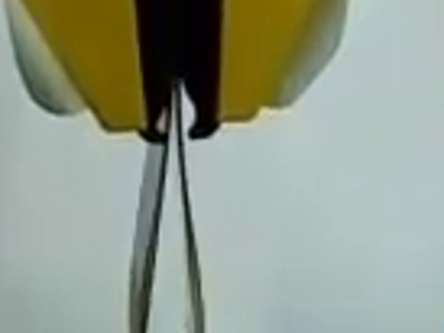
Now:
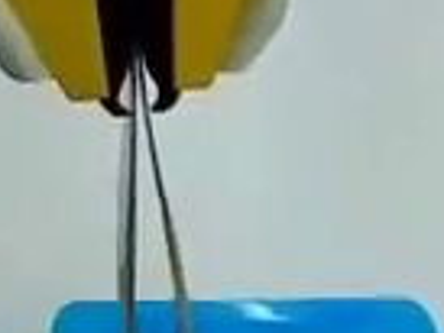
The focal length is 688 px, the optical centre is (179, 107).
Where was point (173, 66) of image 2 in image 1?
moved
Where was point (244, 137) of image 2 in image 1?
out of view
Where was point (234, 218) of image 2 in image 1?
out of view
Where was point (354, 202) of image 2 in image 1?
out of view
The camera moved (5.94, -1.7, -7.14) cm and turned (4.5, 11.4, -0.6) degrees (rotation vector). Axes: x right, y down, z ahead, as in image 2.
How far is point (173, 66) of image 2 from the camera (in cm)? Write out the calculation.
Match in image 1: it moved, so can't triangulate
Depth ≈ 6.5 cm
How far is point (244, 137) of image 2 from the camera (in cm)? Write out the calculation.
Match in image 1: out of view, so can't triangulate
Depth ≈ 34.7 cm
